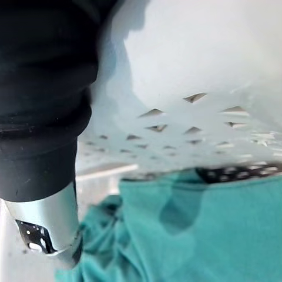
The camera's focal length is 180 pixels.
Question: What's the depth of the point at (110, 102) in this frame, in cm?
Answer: 6.9 centimeters from the camera.

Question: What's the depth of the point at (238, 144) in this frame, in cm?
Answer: 9.8 centimeters from the camera.

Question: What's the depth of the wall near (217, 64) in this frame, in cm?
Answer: 5.5 centimeters from the camera.

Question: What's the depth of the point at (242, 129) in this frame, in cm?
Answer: 8.4 centimeters from the camera.

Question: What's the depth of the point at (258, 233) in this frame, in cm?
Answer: 12.6 centimeters from the camera.

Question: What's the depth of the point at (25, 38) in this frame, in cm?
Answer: 3.7 centimeters from the camera.

